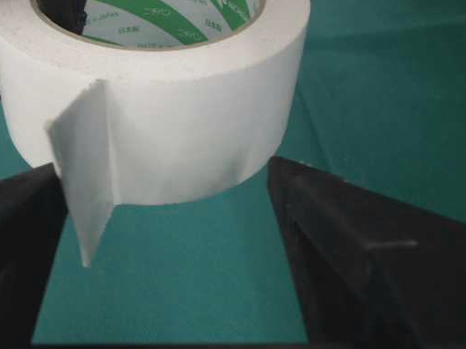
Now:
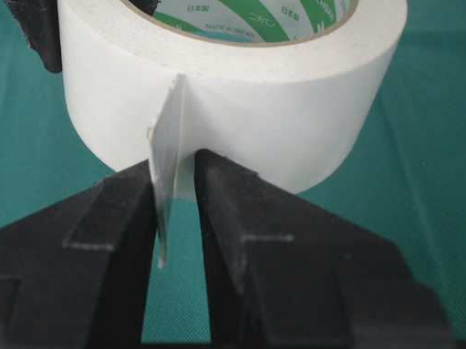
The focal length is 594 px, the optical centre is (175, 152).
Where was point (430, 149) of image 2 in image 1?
[352, 144]
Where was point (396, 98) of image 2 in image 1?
[319, 100]
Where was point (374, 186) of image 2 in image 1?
hidden
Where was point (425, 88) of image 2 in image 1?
[345, 89]
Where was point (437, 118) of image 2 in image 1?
[357, 114]
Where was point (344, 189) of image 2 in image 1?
hidden
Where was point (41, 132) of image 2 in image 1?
out of view
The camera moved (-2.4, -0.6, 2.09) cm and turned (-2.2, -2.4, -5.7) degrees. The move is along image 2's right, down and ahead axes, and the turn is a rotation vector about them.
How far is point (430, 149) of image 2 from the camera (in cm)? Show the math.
Same point in image 1: (352, 144)
Lens distortion: small
Without the rotation = (352, 144) rotated by (2.2, 2.4, 5.7) degrees = (381, 140)
Shift in x = 381 − 430 = -49 px
Pixels from centre = 381 − 175 = 206 px
Depth = (focal length × move right − pixels from centre × move ahead) / shift = (594 × (-2.4) − 206 × 2.09) / (-49) = (-1425.6 − 430.54) / (-49) = -1856.14 / (-49) = 37.9 cm
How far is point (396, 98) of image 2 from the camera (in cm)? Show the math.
Same point in image 1: (319, 100)
Lens distortion: small
Without the rotation = (319, 100) rotated by (2.2, 2.4, 5.7) degrees = (352, 92)
Shift in x = 352 − 396 = -44 px
Pixels from centre = 352 − 175 = 177 px
Depth = (focal length × move right − pixels from centre × move ahead) / shift = (594 × (-2.4) − 177 × 2.09) / (-44) = (-1425.6 − 369.93) / (-44) = -1795.53 / (-44) = 40.8 cm
